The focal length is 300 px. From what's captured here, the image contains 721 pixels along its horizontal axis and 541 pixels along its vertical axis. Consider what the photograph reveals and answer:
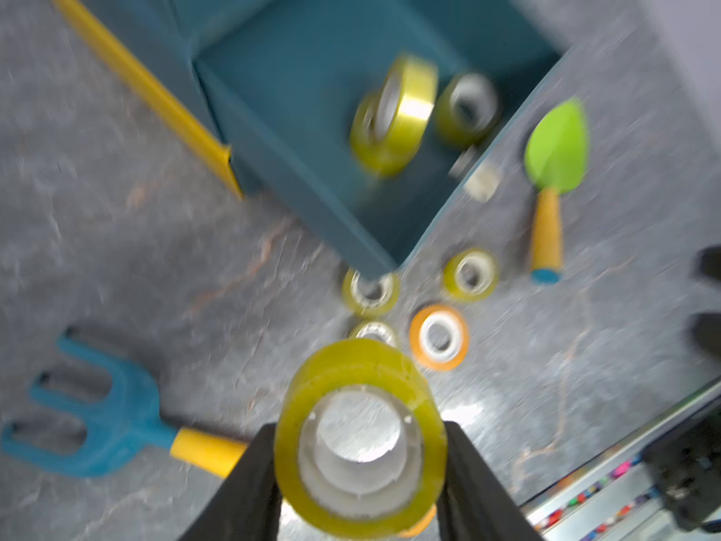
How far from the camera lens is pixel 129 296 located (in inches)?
9.27

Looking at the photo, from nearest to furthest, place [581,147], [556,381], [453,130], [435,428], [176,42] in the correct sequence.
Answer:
[435,428] → [176,42] → [453,130] → [556,381] → [581,147]

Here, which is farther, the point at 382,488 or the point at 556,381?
the point at 556,381

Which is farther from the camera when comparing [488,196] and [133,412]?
[488,196]

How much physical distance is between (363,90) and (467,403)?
0.257m

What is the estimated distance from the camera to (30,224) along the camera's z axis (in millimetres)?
230

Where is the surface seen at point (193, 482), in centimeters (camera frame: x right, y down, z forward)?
(-12.3, 14.7, 22.3)

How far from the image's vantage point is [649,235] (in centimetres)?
35.8

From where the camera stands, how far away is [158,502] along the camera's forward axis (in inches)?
8.53

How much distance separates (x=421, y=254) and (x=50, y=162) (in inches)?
12.79

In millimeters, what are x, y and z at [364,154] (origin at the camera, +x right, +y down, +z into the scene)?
(3, -73, 203)

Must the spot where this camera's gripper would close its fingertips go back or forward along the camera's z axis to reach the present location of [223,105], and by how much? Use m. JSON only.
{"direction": "forward", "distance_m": 0.048}

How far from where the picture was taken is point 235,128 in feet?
0.515

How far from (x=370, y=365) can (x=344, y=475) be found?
0.035m

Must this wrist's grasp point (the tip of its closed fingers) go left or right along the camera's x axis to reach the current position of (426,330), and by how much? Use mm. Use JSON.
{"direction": "right", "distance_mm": 62}

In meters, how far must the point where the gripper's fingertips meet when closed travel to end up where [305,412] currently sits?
0.030

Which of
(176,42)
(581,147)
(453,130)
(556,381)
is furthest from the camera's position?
(581,147)

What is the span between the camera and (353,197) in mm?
205

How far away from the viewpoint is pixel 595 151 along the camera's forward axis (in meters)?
0.365

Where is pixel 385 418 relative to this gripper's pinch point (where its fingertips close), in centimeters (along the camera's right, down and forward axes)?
(2.3, 6.8, 16.3)

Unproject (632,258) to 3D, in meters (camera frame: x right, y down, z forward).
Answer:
(0.303, -0.013, 0.346)

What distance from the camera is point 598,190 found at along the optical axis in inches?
13.95

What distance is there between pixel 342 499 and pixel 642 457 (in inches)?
14.80

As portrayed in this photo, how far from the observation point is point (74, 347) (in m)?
0.207

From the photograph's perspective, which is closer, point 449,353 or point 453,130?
point 453,130

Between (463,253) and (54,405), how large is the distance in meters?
0.332
